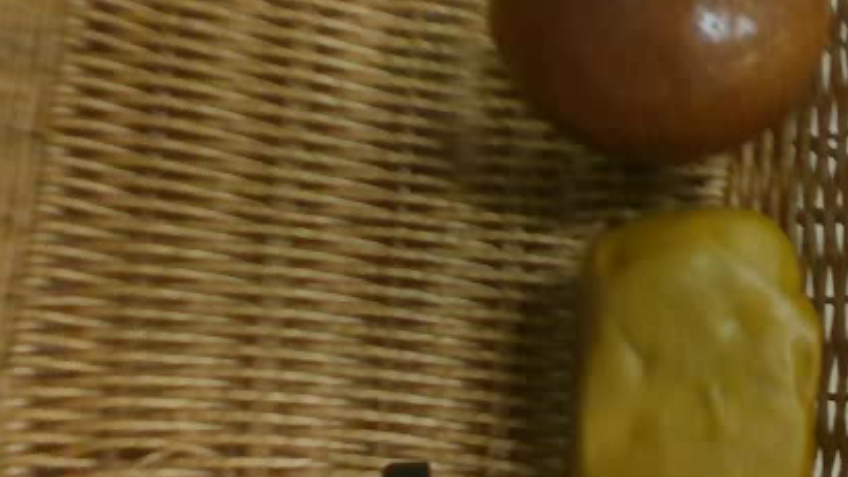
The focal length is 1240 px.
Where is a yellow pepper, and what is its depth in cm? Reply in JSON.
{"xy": [698, 411], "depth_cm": 26.2}
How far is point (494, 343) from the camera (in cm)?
31.6
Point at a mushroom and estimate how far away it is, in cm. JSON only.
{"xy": [663, 7], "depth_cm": 26.8}
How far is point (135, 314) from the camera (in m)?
0.308
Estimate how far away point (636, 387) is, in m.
0.266
